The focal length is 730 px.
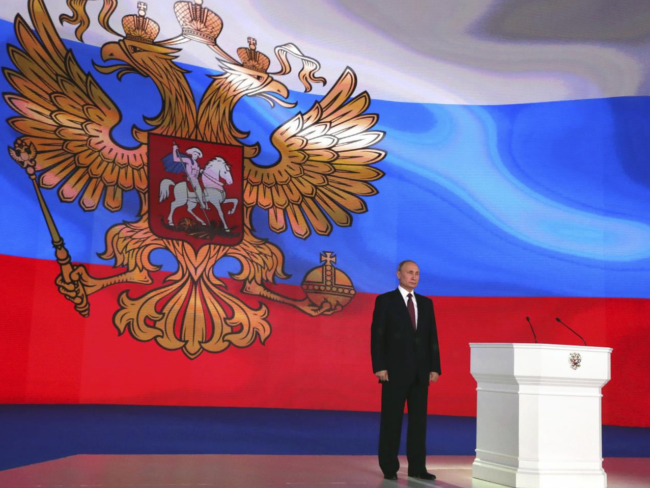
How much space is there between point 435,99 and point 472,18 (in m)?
1.23

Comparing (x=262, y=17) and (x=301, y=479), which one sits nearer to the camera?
(x=301, y=479)

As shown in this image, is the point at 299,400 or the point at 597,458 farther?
the point at 299,400

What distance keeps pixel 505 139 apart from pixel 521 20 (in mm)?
1670

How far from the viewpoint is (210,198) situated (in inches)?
351

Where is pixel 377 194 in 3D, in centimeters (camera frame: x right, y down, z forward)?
(69, -64, 954)

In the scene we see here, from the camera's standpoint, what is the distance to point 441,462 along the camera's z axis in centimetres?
491

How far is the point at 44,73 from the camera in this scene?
26.9 ft

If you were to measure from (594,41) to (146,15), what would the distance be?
5.78m

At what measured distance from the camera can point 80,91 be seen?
8418 millimetres

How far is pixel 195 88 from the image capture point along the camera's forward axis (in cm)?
906

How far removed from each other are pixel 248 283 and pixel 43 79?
332 centimetres

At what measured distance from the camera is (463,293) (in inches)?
371

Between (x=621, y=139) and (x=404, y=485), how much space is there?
6.90 m

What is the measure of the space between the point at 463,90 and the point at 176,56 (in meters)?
3.83

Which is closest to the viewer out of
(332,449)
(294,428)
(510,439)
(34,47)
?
(510,439)

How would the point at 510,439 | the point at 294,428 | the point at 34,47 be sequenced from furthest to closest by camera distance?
1. the point at 34,47
2. the point at 294,428
3. the point at 510,439

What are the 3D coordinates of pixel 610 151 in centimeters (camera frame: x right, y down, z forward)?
(363, -118, 926)

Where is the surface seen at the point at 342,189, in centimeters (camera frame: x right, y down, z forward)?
(23, -71, 947)

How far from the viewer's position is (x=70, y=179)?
825cm

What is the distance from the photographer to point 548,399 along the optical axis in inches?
148

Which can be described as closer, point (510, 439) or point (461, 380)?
point (510, 439)

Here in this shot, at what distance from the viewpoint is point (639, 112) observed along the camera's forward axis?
924cm
